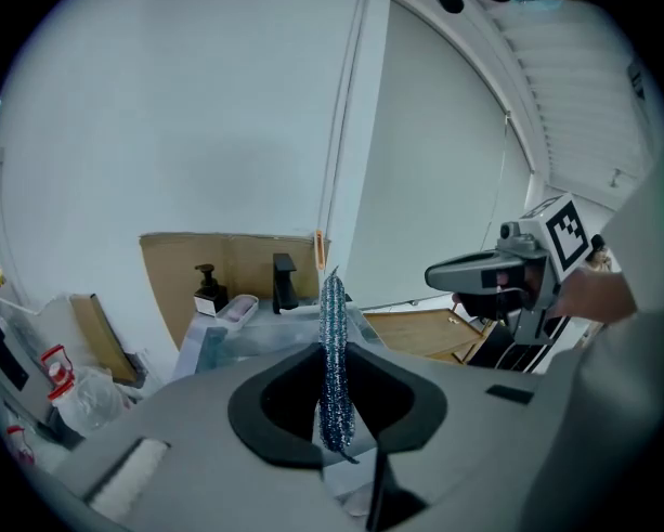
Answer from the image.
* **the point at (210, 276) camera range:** 0.37 meters
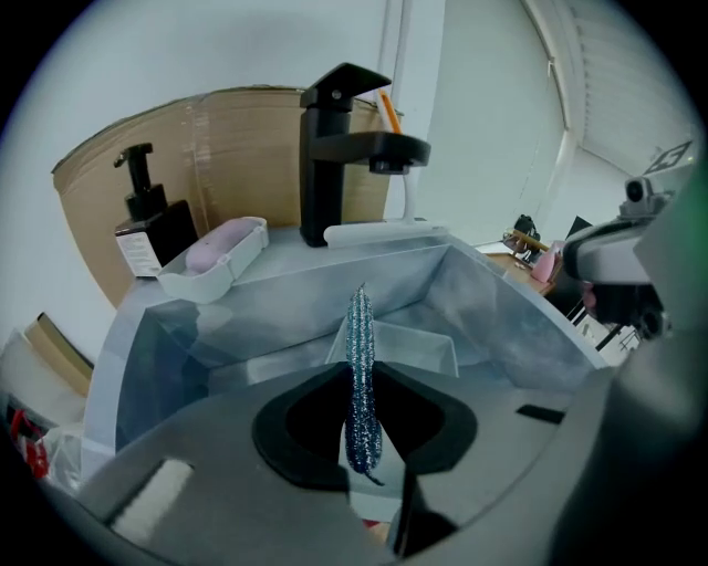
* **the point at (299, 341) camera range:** 0.22 meters
